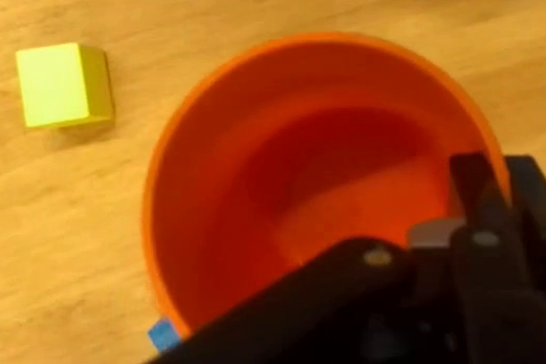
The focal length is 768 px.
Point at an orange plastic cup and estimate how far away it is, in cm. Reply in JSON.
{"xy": [328, 168], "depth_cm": 21.9}
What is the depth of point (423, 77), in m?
0.170
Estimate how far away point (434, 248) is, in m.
0.135
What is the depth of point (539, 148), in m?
0.389
